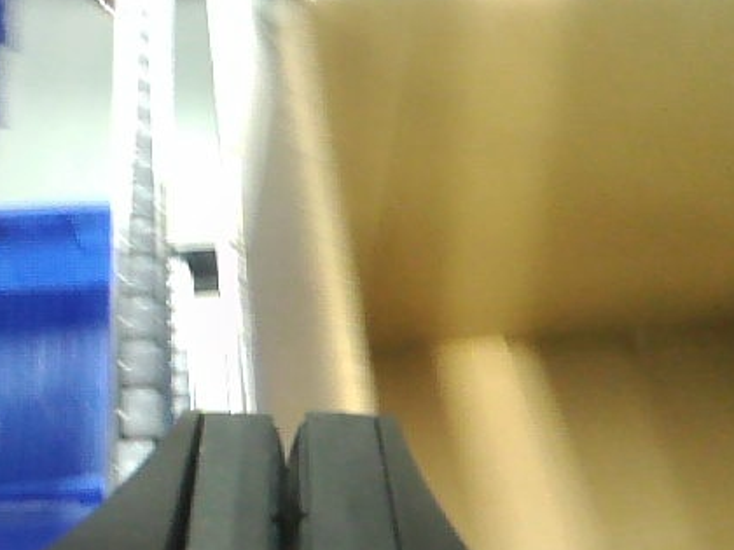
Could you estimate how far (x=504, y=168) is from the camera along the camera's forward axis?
0.40m

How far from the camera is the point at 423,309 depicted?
0.47 metres

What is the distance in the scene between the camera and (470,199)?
0.41m

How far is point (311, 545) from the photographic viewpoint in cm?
8.7

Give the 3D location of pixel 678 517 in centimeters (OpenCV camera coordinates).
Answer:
(15.5, 12.2, 45.4)

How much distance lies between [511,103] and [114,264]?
0.999 ft

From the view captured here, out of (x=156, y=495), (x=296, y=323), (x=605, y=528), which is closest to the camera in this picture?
(x=156, y=495)

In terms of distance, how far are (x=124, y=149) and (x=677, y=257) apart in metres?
0.39

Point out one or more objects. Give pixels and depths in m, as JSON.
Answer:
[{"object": "pale roller track", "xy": [142, 294], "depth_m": 0.548}]

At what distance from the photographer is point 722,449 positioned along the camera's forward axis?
18.91 inches

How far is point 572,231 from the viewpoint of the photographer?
1.437ft

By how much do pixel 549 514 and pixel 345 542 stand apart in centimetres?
35.9

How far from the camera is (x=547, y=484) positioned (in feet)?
1.45

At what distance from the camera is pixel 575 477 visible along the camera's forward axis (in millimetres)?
459

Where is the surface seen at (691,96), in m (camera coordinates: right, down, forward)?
(0.134, -0.075, 0.383)

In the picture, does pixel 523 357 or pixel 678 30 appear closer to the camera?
pixel 678 30

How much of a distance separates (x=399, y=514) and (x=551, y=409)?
1.319ft

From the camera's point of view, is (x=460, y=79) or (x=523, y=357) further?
(x=523, y=357)
